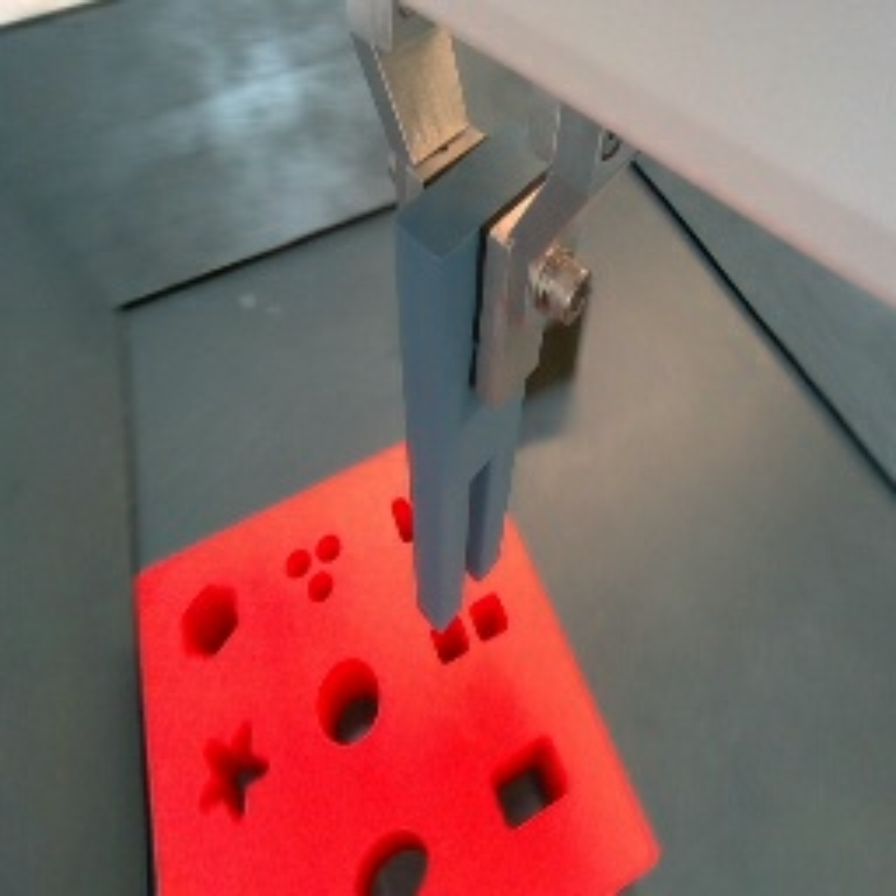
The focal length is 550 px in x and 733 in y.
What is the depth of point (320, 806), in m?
0.28
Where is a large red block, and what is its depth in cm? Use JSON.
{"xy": [306, 726], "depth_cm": 29.7}
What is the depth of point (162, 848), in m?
0.27
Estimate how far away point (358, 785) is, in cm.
28.2
